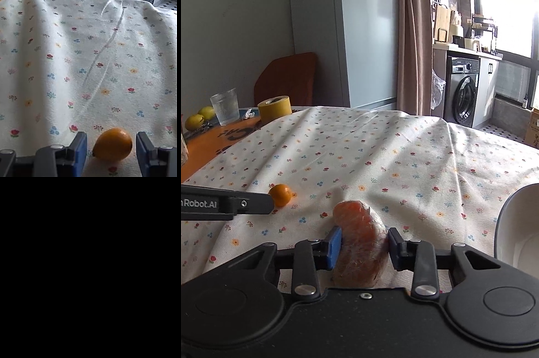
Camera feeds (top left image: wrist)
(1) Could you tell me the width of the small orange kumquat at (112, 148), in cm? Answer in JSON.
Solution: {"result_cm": 2.5}
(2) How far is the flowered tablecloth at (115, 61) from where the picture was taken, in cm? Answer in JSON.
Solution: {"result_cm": 25.8}
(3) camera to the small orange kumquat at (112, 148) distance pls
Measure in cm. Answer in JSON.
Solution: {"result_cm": 15.7}
